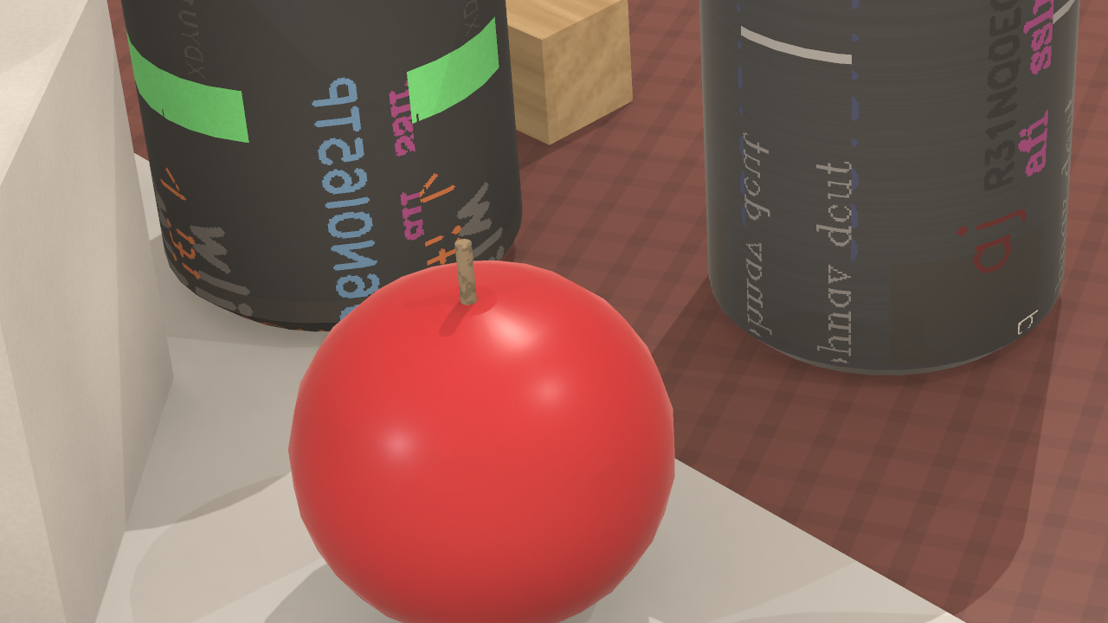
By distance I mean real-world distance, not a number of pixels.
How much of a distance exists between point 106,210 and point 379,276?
0.203 feet

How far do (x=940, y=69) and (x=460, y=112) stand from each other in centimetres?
9.0

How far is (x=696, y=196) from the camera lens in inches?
20.15

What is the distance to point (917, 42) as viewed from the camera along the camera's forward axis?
0.41 m

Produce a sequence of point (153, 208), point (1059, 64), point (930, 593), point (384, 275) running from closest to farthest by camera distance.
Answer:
1. point (930, 593)
2. point (1059, 64)
3. point (384, 275)
4. point (153, 208)

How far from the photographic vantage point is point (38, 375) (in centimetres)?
38.1

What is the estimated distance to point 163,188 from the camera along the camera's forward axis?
47.3cm

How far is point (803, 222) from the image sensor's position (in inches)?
17.30

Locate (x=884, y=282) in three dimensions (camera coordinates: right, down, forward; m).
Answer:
(0.057, -0.005, 0.441)

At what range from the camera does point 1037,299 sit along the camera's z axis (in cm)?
45.6

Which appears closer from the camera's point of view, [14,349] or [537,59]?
[14,349]

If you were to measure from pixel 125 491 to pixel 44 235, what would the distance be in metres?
0.06

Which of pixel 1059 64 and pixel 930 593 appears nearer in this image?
pixel 930 593

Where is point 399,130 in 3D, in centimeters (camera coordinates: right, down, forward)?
(-2.7, -3.2, 45.1)

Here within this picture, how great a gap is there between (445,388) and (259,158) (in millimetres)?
96

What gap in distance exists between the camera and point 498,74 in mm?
467

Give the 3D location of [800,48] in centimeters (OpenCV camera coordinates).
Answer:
(4.1, -4.4, 42.1)

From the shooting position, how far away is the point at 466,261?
37.7 centimetres

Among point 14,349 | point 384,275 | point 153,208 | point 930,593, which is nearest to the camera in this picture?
point 14,349

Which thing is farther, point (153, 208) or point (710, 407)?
point (153, 208)

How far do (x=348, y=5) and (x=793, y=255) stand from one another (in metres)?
0.09

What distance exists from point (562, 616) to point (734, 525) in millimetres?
46

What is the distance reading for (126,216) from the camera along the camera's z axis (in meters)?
0.43
